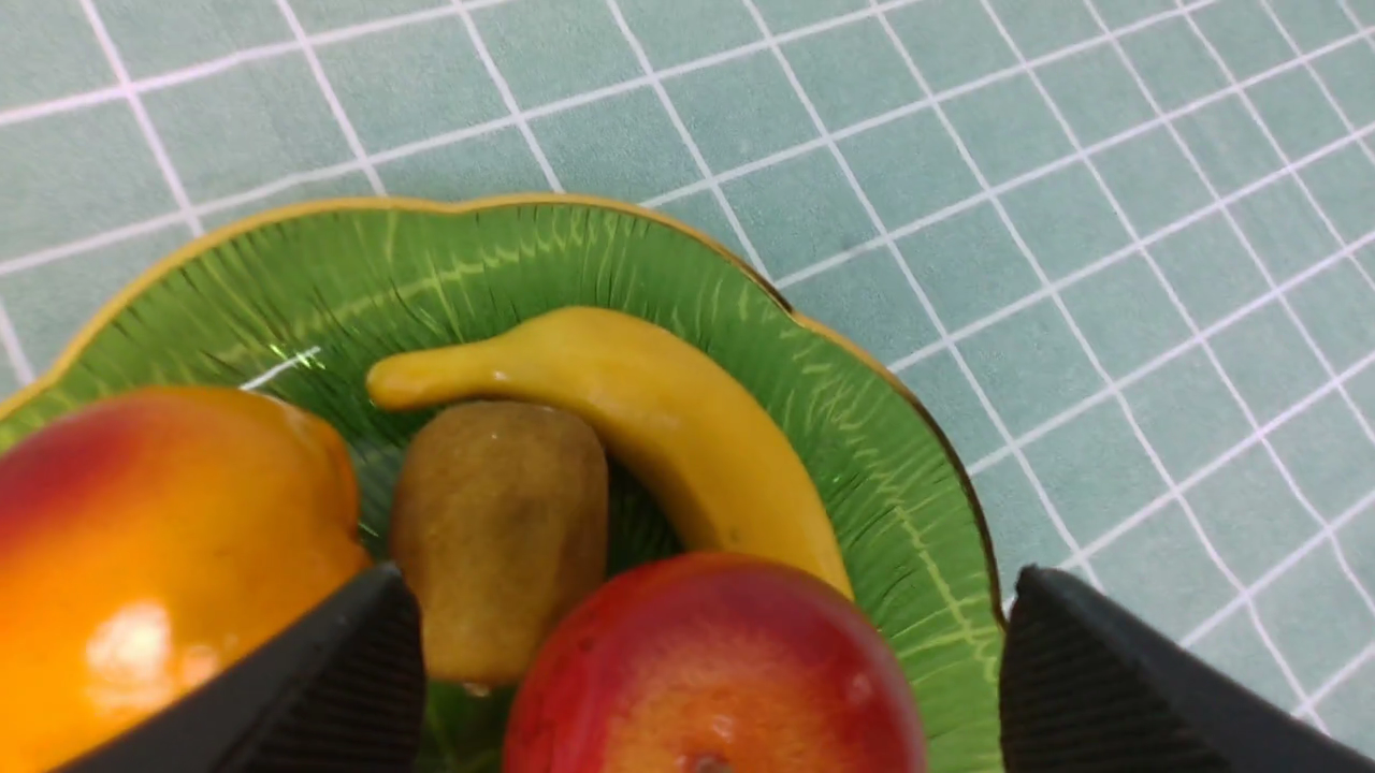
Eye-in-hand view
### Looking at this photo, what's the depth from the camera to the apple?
About 163 millimeters.

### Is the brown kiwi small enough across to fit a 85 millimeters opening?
Yes.

